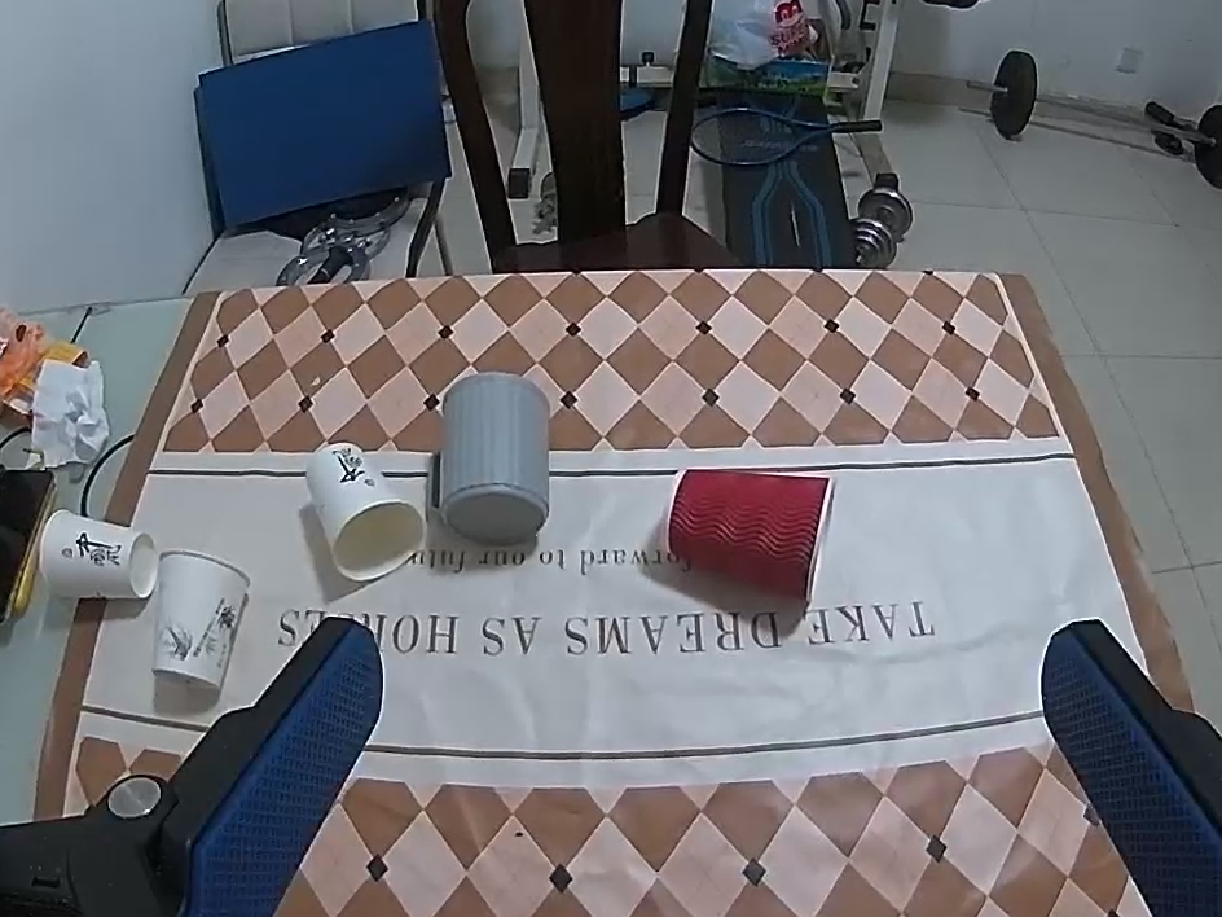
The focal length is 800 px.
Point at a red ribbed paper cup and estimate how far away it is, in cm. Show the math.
Position in the image: (748, 526)
Opposite edges: (672, 507), (819, 540)
Size in pixels = sqrt((819 - 672)^2 + (540 - 507)^2) = 151 px
Physical size: about 8.7 cm
Depth = focal length * physical size / size in pixels = 800 * 8.7 / 151 = 46.1 cm
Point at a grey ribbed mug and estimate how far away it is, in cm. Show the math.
Position in the image: (489, 479)
Opposite edges: (488, 373), (488, 543)
Size in pixels = 543 - 373 = 170 px
Physical size: about 10.5 cm
Depth = focal length * physical size / size in pixels = 800 * 10.5 / 170 = 49.4 cm
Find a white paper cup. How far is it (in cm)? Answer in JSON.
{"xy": [374, 526], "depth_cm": 45.6}
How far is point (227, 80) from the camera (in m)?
1.020
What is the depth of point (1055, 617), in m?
0.474
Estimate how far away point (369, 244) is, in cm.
107.2
